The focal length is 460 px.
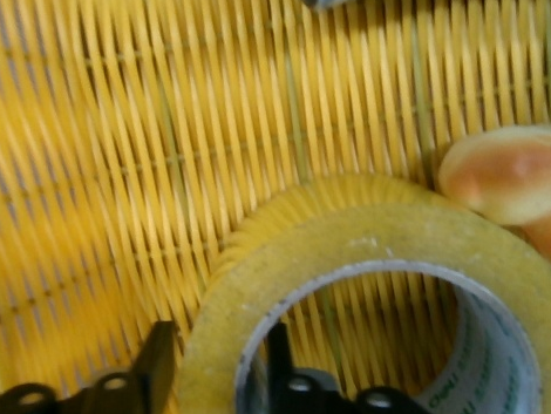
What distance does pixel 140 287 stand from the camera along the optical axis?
0.173 metres

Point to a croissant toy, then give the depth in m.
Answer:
(530, 178), 0.135 m

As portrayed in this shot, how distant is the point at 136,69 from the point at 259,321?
95 mm

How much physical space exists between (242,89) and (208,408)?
0.333 feet

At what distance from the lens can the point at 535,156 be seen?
0.444 feet

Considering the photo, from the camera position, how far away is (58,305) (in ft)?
0.478

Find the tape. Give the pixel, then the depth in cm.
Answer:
(389,228), 11.5 cm

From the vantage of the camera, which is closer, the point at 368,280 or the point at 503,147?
the point at 503,147

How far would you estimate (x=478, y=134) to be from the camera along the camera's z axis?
0.151m

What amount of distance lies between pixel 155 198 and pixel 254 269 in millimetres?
65

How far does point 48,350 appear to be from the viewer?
14.1 centimetres

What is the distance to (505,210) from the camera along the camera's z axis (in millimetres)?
140

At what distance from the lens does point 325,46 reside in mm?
151

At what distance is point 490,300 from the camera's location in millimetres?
120

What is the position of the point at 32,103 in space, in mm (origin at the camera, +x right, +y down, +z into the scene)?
(-79, -33, 141)

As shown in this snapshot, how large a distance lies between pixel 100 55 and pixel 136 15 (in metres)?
0.019

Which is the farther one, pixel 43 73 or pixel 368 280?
pixel 368 280

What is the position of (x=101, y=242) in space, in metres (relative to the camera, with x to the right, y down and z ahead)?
(-0.064, 0.013, 0.164)
